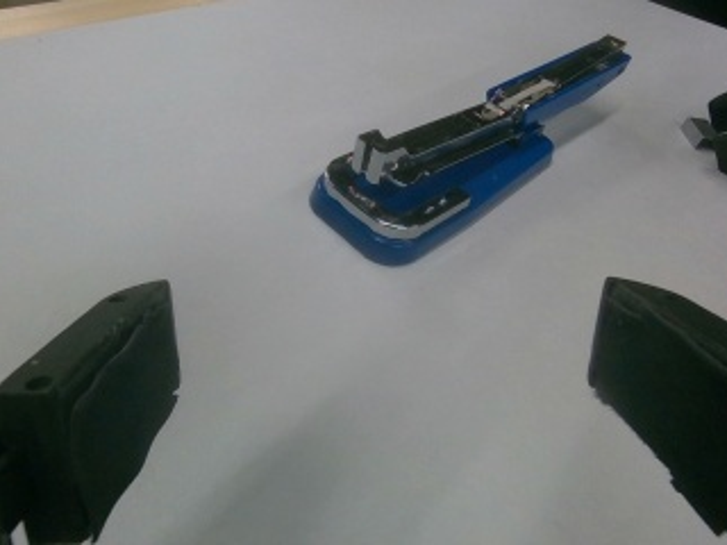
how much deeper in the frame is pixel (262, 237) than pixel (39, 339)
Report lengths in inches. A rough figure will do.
Around 2 inches.
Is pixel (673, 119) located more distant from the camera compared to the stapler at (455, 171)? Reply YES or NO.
YES.
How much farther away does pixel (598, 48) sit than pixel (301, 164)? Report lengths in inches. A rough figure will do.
Around 2 inches.
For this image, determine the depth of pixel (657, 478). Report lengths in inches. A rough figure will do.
Around 6 inches.
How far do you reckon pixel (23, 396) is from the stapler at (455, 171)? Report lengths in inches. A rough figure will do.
Around 8 inches.
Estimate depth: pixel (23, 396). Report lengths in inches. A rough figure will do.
Around 2 inches.
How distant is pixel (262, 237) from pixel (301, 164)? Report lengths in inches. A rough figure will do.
Around 2 inches.
